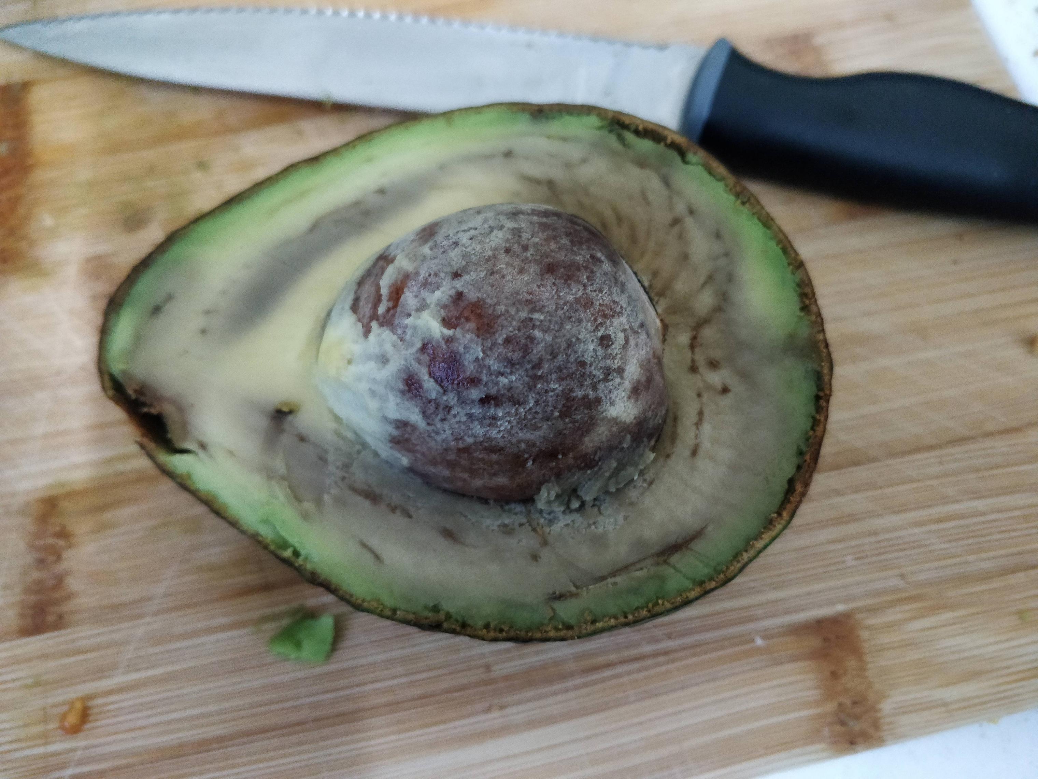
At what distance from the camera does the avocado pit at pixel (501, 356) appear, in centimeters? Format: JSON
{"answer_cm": 11.7}

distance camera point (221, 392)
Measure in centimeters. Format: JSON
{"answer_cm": 13.2}

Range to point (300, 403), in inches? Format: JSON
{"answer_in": 5.4}

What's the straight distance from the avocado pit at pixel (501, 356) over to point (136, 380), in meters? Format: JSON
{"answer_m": 0.054}

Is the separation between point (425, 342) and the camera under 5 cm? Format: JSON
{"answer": false}

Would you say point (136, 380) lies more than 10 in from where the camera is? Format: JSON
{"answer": false}

